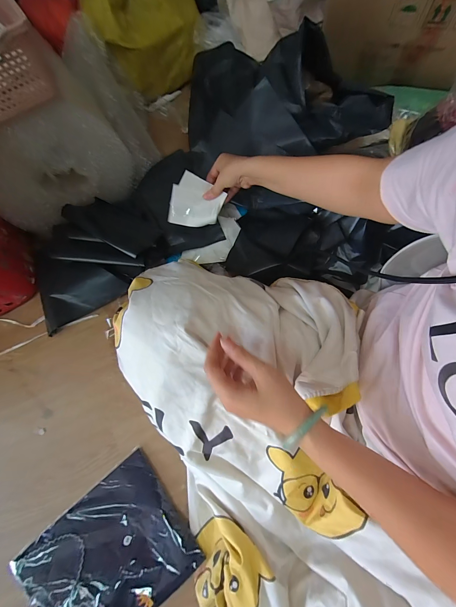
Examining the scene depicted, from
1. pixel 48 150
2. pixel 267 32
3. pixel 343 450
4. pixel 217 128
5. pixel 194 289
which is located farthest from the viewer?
pixel 267 32

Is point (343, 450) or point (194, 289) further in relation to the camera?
point (194, 289)

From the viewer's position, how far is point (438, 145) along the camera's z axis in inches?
7.91

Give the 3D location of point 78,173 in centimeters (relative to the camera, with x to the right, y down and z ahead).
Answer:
(-31.4, -27.9, 57.4)

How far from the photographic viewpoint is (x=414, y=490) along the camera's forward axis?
26.1 cm

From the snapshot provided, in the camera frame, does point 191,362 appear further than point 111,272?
No

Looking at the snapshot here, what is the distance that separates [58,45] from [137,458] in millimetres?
1046

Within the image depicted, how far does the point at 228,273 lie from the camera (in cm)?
63.9

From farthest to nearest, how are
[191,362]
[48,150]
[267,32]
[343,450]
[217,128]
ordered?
[267,32]
[217,128]
[48,150]
[191,362]
[343,450]

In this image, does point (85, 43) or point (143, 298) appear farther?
point (85, 43)

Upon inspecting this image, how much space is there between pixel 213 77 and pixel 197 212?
12.77 inches

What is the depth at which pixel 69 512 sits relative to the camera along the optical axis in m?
0.531

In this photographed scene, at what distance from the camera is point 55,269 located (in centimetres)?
62.2

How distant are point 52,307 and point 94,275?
122 mm

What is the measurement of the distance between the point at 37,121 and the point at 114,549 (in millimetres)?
762

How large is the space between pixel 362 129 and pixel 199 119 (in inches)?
15.18

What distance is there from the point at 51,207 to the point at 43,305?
224 mm

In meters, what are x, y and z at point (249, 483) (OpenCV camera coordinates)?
(0.037, 0.281, 0.423)

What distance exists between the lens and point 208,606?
448 millimetres

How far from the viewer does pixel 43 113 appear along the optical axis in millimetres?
467

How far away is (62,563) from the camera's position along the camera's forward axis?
0.503 meters

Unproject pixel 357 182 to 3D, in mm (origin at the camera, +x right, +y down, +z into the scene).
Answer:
(181, -169, 344)

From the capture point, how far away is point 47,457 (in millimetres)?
571
